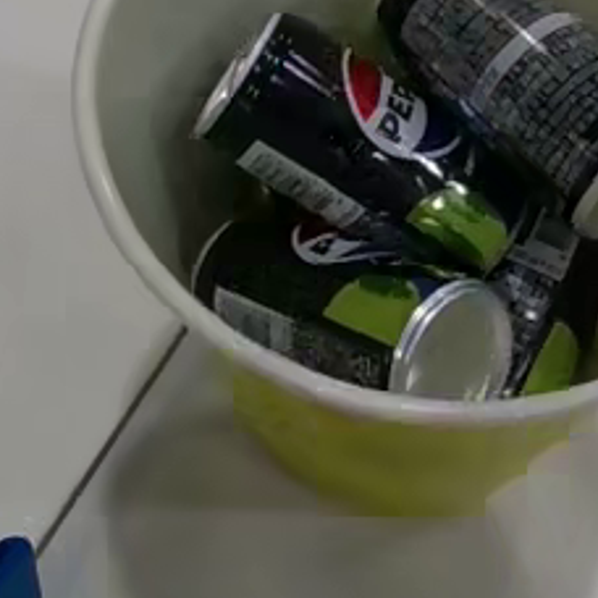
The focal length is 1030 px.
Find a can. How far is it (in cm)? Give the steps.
Pixel: (594, 135)
Opposite edges: (478, 133), (583, 23)
Span in the image = sqrt((583 - 478)^2 + (133 - 23)^2) = 152 px
Physical span ≈ 4.9 cm
Distance = focal length * physical span / span in the image = 1030 * 4.9 / 152 = 33.2 cm
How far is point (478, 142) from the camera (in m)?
0.34
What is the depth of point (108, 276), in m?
0.50
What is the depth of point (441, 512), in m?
0.46
